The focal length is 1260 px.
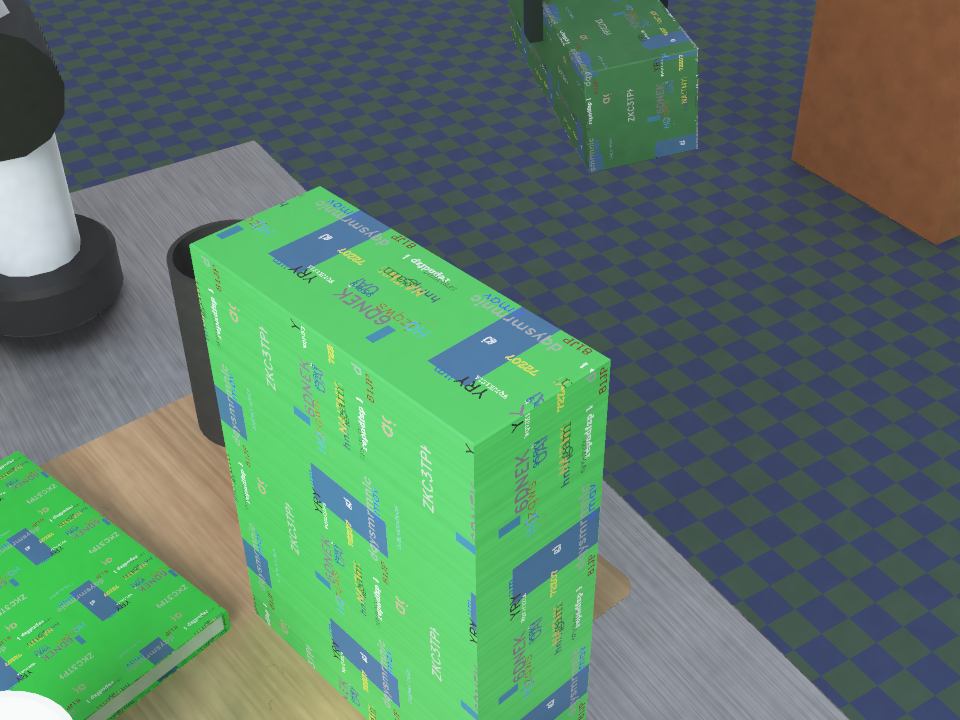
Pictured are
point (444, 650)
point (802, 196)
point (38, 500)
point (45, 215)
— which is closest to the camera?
point (444, 650)

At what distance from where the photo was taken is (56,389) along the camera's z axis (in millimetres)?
770

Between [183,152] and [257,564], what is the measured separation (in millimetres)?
2373

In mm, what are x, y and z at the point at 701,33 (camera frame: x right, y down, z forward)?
(582, -858, 3311)

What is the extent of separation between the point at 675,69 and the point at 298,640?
17.61 inches

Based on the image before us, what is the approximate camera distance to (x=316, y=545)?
1.745 feet

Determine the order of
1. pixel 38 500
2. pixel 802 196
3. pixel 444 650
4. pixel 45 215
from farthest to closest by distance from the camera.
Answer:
1. pixel 802 196
2. pixel 45 215
3. pixel 38 500
4. pixel 444 650

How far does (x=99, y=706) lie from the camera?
0.569 metres

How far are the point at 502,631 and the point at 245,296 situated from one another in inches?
6.24

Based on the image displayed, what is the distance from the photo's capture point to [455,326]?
0.449 metres

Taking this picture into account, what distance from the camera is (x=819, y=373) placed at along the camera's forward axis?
7.180 feet

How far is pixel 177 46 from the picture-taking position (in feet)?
10.756

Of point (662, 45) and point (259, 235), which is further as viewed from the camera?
point (662, 45)

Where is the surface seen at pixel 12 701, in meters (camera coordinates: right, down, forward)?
(-0.180, 0.132, 0.487)

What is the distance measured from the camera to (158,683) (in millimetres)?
595

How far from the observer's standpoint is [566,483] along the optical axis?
452 millimetres

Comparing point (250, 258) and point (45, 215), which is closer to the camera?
point (250, 258)

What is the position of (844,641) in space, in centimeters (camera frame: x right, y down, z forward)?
(50.0, 38.6, 172.8)

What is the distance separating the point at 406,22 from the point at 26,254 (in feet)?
8.938

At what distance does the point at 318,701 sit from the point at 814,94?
231.2cm

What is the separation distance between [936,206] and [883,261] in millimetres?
150

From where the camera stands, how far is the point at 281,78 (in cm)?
312.4

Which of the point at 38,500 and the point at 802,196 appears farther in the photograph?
the point at 802,196
